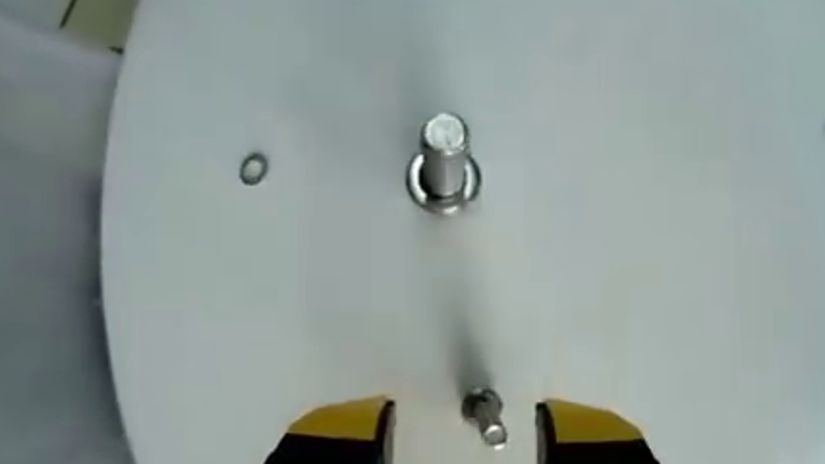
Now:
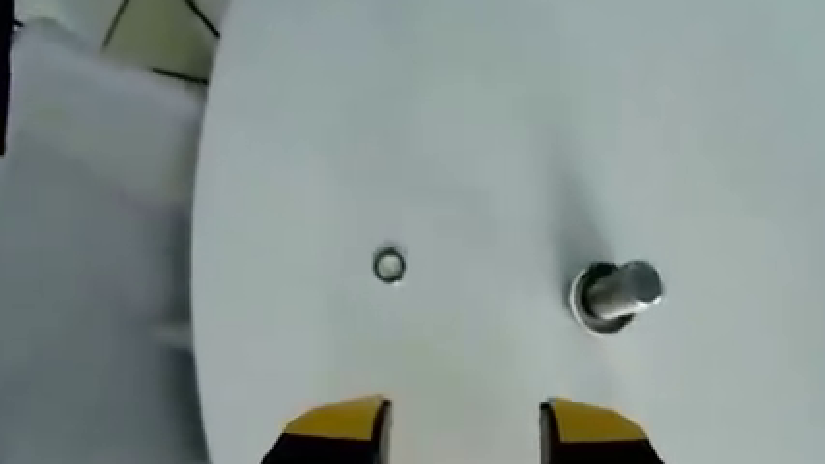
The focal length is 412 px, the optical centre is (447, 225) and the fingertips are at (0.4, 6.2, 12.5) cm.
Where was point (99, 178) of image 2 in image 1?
[30, 139]
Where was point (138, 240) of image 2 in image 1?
[61, 198]
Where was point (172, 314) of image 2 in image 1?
[92, 281]
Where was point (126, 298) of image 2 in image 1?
[53, 267]
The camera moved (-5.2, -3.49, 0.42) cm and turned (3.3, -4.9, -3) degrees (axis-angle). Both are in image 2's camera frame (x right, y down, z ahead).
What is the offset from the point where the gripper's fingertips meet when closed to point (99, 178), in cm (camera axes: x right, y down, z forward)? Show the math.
In image 1: (30, 139)
Lens distortion: too large to triangulate
Depth ≈ 19.2 cm
Right of the camera ≈ -22.2 cm
Down from the camera ≈ -3.0 cm
From the fingertips = (right, down, depth) - fingertips = (-22.2, -3.0, 19.2) - (0.4, 6.2, 12.5) = (-22.6, -9.2, 6.7) cm
Is that point where the fingertips would close? no
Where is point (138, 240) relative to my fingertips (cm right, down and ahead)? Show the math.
In image 1: (61, 198)
Lens distortion: too large to triangulate
Depth ≈ 21.7 cm
Right of the camera ≈ -20.5 cm
Down from the camera ≈ 1.0 cm
From the fingertips = (right, down, depth) - fingertips = (-20.5, 1.0, 21.7) - (0.4, 6.2, 12.5) = (-20.9, -5.2, 9.2) cm
Is that point where the fingertips would close? no
